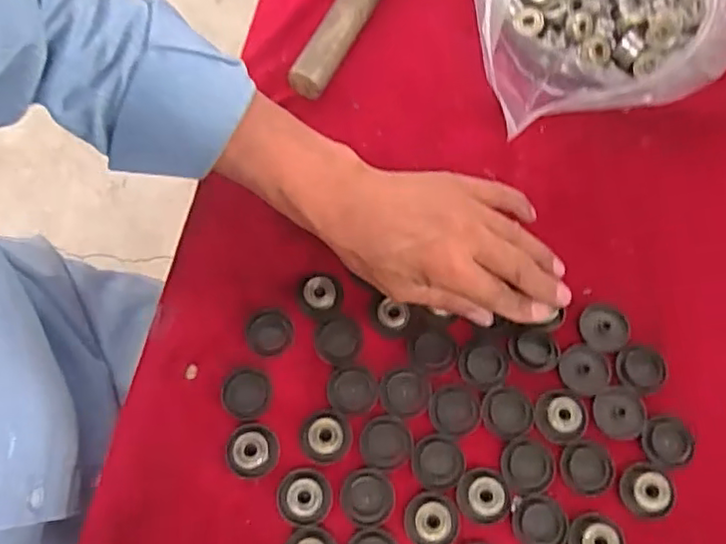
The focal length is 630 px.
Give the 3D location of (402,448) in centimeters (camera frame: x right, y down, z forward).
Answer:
(2.5, 11.1, 39.8)

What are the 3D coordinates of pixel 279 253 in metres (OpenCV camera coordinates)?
(-0.059, -0.013, 0.450)

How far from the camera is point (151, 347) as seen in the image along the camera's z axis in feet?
1.400

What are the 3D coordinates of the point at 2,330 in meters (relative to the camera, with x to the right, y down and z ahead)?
(-0.178, 0.029, 0.314)

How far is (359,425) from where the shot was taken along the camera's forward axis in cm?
40.1

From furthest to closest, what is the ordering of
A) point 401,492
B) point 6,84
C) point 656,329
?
point 656,329 → point 401,492 → point 6,84

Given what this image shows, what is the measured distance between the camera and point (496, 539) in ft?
1.265

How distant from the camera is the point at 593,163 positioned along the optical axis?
47.4cm

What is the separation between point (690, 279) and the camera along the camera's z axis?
44.5 centimetres

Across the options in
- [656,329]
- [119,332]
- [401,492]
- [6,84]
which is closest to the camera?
[6,84]

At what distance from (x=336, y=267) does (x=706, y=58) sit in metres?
0.299

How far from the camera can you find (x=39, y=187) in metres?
1.288

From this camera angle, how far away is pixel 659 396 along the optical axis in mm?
427

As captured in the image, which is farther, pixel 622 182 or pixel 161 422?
pixel 622 182

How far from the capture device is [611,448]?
1.327 feet

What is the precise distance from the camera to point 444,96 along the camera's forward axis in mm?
506

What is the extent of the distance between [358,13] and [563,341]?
11.54 inches

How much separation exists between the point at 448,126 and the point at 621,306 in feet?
0.609

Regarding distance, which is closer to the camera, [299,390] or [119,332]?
[299,390]

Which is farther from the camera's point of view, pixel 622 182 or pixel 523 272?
pixel 622 182

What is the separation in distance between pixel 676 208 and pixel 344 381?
0.886 ft

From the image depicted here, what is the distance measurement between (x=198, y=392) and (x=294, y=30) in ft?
0.990

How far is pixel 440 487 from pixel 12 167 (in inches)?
47.35
